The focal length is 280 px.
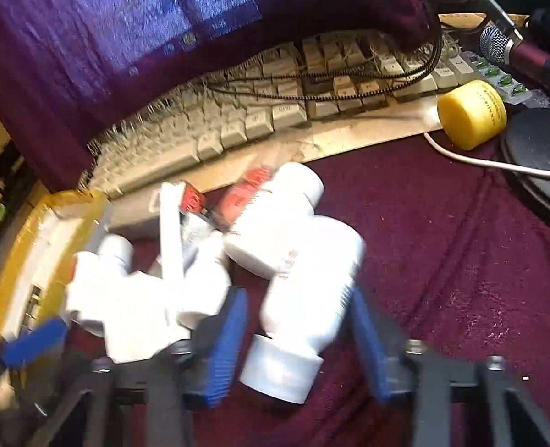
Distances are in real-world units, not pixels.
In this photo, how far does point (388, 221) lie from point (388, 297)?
4.4 centimetres

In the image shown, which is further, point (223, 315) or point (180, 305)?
point (180, 305)

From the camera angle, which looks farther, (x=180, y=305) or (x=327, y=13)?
(x=327, y=13)

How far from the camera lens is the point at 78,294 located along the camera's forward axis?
177 mm

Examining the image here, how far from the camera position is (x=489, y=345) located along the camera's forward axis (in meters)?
0.084

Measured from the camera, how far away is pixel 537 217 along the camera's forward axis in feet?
0.332

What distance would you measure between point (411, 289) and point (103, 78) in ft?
1.169

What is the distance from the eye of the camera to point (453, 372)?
0.060 metres

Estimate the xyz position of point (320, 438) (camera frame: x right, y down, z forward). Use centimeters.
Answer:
(1.7, 9.0, 9.2)

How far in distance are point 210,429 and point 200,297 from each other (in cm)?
7.0

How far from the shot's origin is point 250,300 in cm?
15.0

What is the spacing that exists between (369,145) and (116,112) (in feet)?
0.968

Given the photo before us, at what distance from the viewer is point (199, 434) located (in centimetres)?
11.2

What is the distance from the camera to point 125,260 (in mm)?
197

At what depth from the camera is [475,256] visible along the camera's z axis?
0.360 feet

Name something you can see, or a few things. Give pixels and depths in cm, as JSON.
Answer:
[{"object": "charger", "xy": [145, 309], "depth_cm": 13.9}, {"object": "white bottle", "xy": [311, 281], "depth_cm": 10.9}, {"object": "yellow cap", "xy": [470, 113], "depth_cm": 12.6}]

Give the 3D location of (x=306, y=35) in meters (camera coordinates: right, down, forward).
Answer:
(0.028, -0.189, 0.237)

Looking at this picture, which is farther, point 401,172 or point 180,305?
point 401,172
